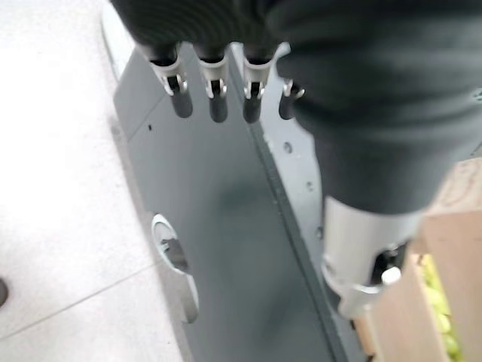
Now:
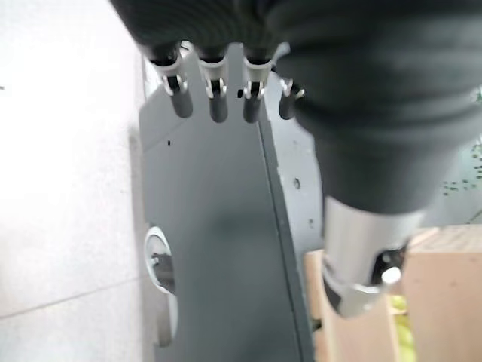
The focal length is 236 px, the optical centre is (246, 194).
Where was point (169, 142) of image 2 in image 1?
[150, 127]
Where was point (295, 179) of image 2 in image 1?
[285, 144]
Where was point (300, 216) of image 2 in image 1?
[297, 179]
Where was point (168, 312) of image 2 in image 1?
[189, 290]
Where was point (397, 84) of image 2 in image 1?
on the gripper
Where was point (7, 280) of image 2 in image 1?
[28, 291]
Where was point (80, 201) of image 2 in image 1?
[77, 203]
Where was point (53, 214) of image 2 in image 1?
[55, 220]
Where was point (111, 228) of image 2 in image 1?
[115, 223]
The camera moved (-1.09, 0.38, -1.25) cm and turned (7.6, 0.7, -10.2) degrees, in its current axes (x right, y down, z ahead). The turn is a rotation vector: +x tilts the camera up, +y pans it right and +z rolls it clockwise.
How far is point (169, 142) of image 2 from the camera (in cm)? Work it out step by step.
Match in image 1: (150, 127)
Lens distortion: small
With the camera's turn undone = (150, 127) rotated by (-7.6, -0.7, 10.2) degrees = (160, 144)
Parallax in x = 160 - 169 = -9 px, too small to triangulate
Estimated depth ≈ 45.2 cm
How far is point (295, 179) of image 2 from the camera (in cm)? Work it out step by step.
Match in image 1: (285, 144)
Lens distortion: small
With the camera's turn undone = (285, 144) rotated by (-7.6, -0.7, 10.2) degrees = (287, 183)
Parallax in x = 287 - 295 = -8 px, too small to triangulate
Estimated depth ≈ 27.8 cm
